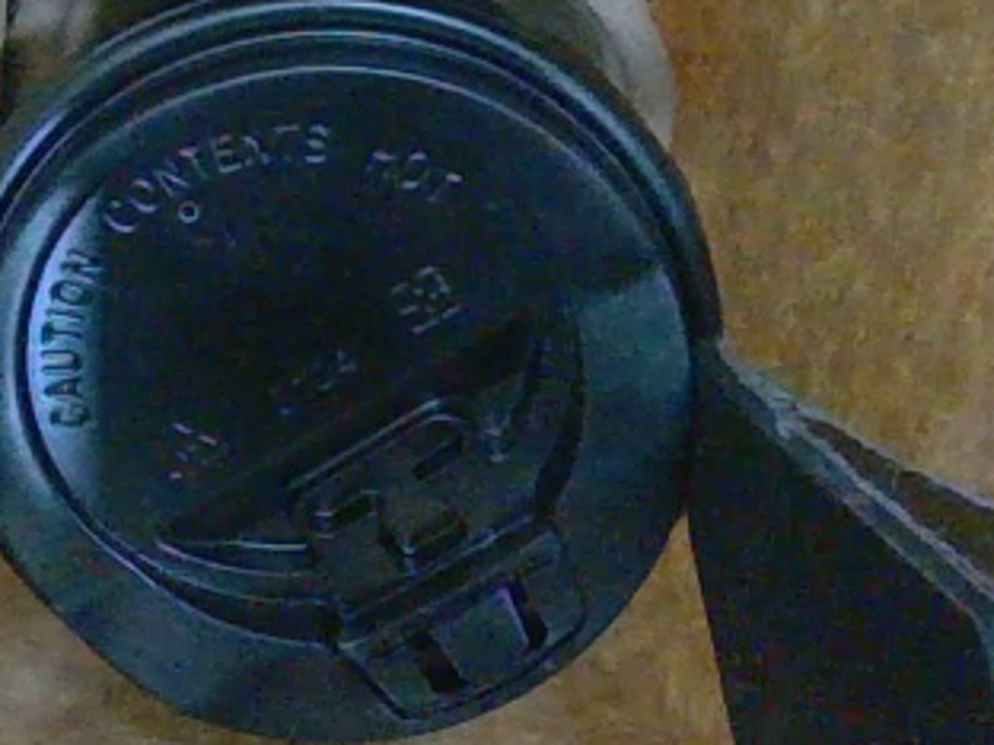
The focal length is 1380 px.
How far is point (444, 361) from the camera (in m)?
0.139
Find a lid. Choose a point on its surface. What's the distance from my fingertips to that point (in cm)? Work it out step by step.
Where the fingertips would meet: at (332, 386), depth ≈ 15.0 cm
Lid: at (329, 304), depth ≈ 13.7 cm
Forward = object depth − fingertip depth = 13.7 − 15.0 = -1.3 cm
Right of the fingertips ≈ 0.0 cm
Down from the fingertips ≈ -0.9 cm
Distance = √(forward² + right² + down²) = √((-1.3)² + 0.0² + (-0.9)²) = 1.6 cm
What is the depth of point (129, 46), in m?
0.132
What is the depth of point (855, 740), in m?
0.097
